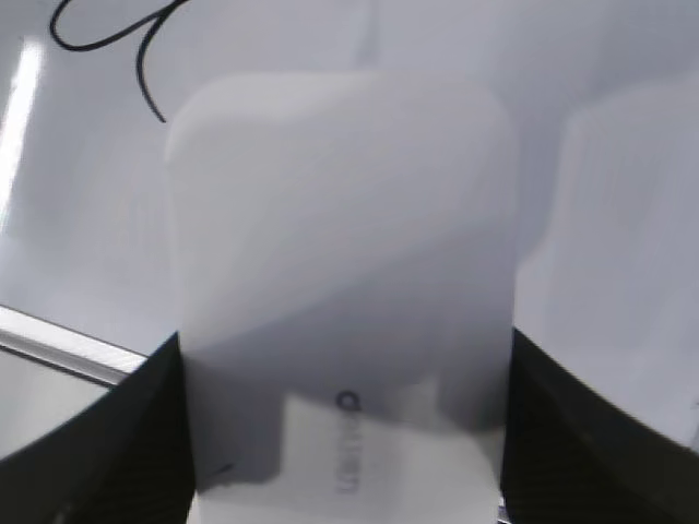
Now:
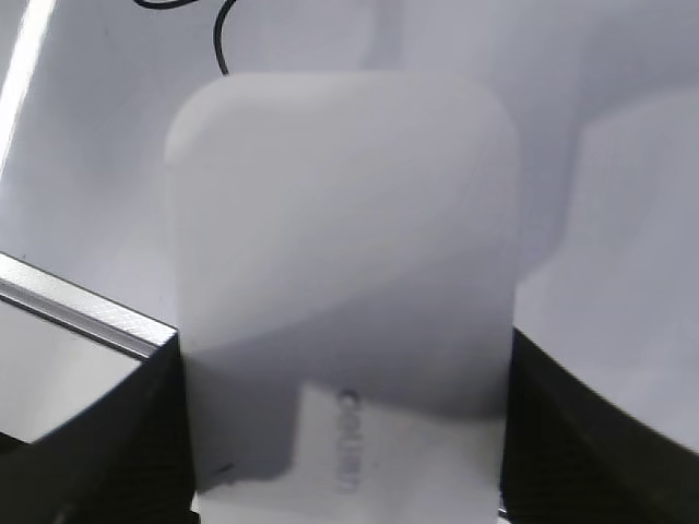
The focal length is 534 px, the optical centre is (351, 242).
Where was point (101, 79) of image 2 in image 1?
[53, 119]
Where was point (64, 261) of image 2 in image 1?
[31, 296]
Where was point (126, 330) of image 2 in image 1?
[95, 359]
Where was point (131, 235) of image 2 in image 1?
[92, 266]
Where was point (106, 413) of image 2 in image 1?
on the gripper
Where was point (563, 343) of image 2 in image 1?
hidden
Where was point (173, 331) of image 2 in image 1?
[140, 357]
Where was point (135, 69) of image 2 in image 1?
[85, 107]
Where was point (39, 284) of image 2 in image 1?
[8, 321]
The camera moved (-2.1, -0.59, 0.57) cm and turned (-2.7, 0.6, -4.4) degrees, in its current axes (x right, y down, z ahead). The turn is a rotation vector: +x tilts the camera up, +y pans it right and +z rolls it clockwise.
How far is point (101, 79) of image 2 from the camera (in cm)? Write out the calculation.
In image 1: (53, 119)
Lens distortion: small
With the camera's turn undone = (53, 119) rotated by (2.7, -0.6, 4.4) degrees = (53, 68)
Parallax in x = 53 - 101 = -48 px
Pixels from centre = 53 - 351 = -298 px
Depth = (focal length * move right - pixels from centre * move ahead) / parallax = (534 * (-2.1) - (-298) * 0.57) / (-48) = (-1121.4 - (-169.86)) / (-48) = -951.54 / (-48) = 19.8 cm
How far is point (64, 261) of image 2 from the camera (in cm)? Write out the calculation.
In image 1: (31, 296)
Lens distortion: small
With the camera's turn undone = (31, 296) rotated by (2.7, -0.6, 4.4) degrees = (22, 246)
Parallax in x = 22 - 64 = -42 px
Pixels from centre = 22 - 351 = -329 px
Depth = (focal length * move right - pixels from centre * move ahead) / parallax = (534 * (-2.1) - (-329) * 0.57) / (-42) = (-1121.4 - (-187.53)) / (-42) = -933.87 / (-42) = 22.2 cm
